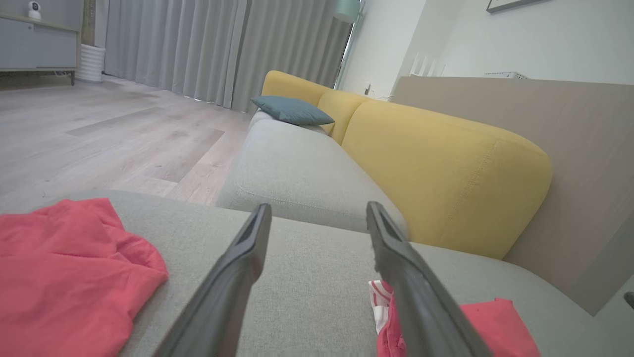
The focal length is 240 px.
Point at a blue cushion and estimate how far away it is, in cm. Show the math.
Pixel: (291, 110)
Opposite edges: (251, 99), (334, 122)
Size in the image = sqrt((334 - 251)^2 + (122 - 99)^2) = 86 px
True size: about 63.9 cm
Distance from the camera = focal length * true size / size in the image = 240 * 63.9 / 86 = 178.3 cm
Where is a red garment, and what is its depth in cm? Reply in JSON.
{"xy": [84, 270], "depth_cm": 19.3}
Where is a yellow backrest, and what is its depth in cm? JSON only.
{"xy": [461, 172], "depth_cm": 66.1}
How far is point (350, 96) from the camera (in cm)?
179.3
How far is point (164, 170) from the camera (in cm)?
124.7
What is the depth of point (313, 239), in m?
0.426
